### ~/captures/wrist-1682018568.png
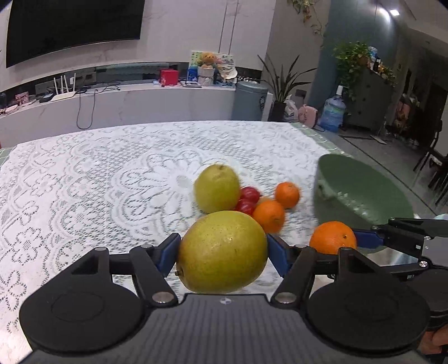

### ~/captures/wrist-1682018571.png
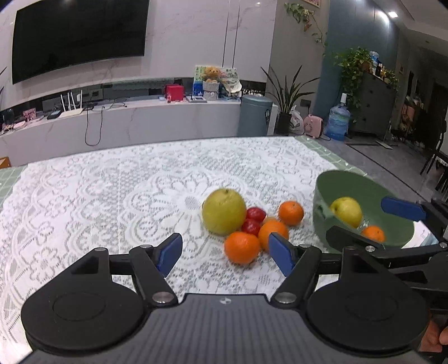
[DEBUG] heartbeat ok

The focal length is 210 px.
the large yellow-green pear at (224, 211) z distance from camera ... 271 millimeters
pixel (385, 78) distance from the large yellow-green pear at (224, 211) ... 3672 millimeters
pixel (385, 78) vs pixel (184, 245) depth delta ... 1954 millimeters
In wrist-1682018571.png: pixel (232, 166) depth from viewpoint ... 493 millimeters
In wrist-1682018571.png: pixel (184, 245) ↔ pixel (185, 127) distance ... 1439 millimeters
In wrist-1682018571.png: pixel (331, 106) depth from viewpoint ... 2369 millimeters
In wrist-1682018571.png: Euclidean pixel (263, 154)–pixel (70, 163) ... 535 millimeters
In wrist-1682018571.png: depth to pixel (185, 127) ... 1586 millimeters
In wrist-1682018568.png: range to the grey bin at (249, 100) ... 1484 millimeters
